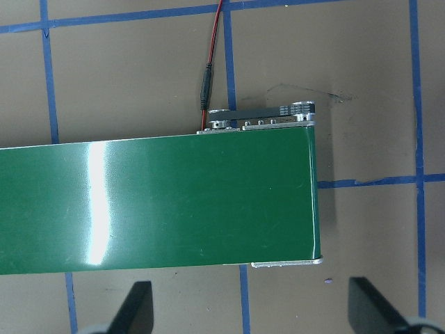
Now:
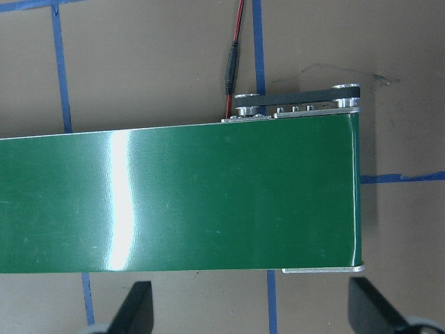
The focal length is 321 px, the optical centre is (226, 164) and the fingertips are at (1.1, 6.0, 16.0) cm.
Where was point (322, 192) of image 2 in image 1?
[285, 194]
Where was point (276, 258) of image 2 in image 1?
[246, 253]
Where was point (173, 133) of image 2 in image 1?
[151, 144]
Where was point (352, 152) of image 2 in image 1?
[310, 159]
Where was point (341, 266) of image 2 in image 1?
[303, 259]
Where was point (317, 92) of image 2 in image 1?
[279, 108]
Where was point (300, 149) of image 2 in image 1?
[264, 157]
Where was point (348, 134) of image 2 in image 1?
[305, 144]
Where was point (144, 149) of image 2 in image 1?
[124, 158]
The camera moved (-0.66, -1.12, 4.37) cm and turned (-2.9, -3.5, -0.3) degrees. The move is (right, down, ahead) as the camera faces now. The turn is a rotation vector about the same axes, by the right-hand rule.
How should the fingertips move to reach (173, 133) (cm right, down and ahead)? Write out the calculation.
In image 1: (151, 144)
Lens distortion: small
With the camera's turn undone = (151, 144) rotated by (2.9, 3.5, 0.3) degrees = (171, 128)
Shift in y = 128 - 133 = -5 px, too small to triangulate
Depth by eye ≈ 32.4 cm
Right of the camera = (x - centre x) * depth / focal length = (173 - 226) * 32.4 / 321 = -5.3 cm
Down from the camera = (y - centre y) * depth / focal length = (133 - 164) * 32.4 / 321 = -3.1 cm
Offset = (right, down, depth) - fingertips = (-5.3, -3.1, 32.4) - (1.1, 6.0, 16.0) = (-6.4, -9.1, 16.4) cm
Between the fingers? no
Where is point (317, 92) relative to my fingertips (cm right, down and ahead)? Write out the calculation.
In image 1: (279, 108)
Lens distortion: small
With the camera's turn undone = (279, 108) rotated by (2.9, 3.5, 0.3) degrees = (300, 91)
Shift in x = 300 - 317 = -17 px
Pixels from centre = 300 - 226 = 74 px
Depth = (focal length * move right - pixels from centre * move ahead) / shift = (321 * (-0.66) - 74 * 4.37) / (-17) = (-211.86 - 323.38) / (-17) = -535.24 / (-17) = 31.5 cm
Right of the camera = (x - centre x) * depth / focal length = (317 - 226) * 31.5 / 321 = 8.9 cm
Down from the camera = (y - centre y) * depth / focal length = (92 - 164) * 31.5 / 321 = -7.1 cm
Offset = (right, down, depth) - fingertips = (8.9, -7.1, 31.5) - (1.1, 6.0, 16.0) = (7.8, -13.1, 15.5) cm
Between the fingers? no
